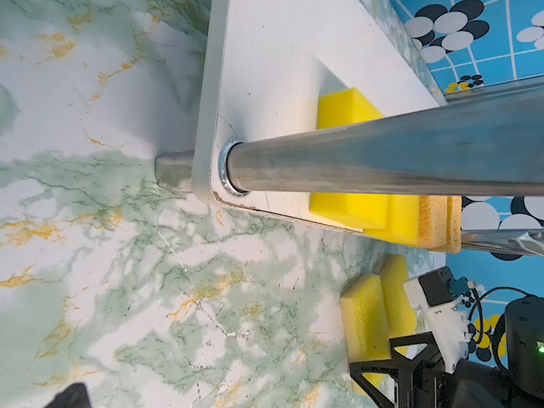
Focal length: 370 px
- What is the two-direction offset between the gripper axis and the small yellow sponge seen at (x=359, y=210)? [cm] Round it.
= right: 7, down: 4
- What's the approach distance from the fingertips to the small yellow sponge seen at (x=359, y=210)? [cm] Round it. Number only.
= 17
